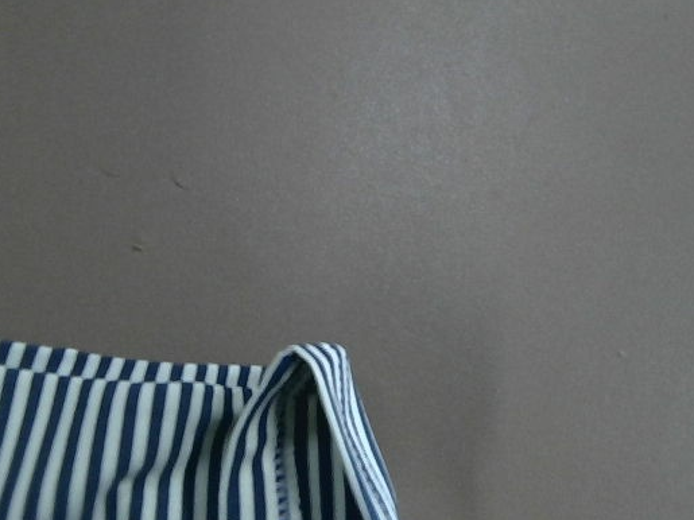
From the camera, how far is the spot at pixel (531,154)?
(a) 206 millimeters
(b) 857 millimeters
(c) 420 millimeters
a
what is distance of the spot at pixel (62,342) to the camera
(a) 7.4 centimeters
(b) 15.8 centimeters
b
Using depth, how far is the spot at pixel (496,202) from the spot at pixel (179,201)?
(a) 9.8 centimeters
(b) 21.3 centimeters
a
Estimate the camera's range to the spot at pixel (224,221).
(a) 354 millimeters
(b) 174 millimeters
b
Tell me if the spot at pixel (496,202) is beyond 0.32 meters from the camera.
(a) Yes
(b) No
b
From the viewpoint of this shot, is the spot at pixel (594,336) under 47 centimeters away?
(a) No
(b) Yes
b
